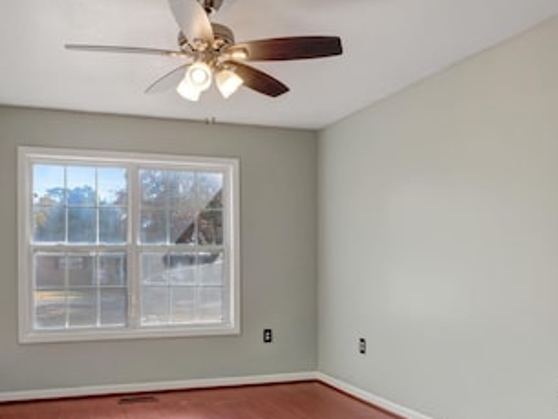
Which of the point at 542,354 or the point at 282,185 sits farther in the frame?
the point at 282,185

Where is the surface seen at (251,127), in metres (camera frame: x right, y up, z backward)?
(-0.27, 0.72, -5.17)

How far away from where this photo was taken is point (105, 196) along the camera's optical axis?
467cm

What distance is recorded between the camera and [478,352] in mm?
3362

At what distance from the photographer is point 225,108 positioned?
4.62 metres

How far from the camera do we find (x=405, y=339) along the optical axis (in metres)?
4.02

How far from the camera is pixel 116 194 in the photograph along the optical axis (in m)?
4.71

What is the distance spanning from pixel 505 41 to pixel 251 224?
2517 millimetres

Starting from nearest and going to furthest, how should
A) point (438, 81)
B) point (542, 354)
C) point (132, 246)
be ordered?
point (542, 354) → point (438, 81) → point (132, 246)

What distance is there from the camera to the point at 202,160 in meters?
4.95

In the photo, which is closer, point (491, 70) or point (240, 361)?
point (491, 70)

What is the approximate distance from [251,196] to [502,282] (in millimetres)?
2454

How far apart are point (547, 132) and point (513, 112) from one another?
29 cm

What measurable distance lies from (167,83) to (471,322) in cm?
227

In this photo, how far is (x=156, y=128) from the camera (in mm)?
4818

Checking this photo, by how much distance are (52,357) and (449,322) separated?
3.05 m

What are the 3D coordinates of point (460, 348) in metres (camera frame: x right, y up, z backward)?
(1.13, -0.89, -3.51)

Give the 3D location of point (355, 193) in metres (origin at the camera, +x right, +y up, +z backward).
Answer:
(0.63, 0.11, -4.77)

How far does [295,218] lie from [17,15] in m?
3.02

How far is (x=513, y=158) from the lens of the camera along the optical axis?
3.27 meters

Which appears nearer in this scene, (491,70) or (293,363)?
(491,70)

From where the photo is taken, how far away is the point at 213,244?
5014mm

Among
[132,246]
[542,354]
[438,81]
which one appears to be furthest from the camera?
[132,246]
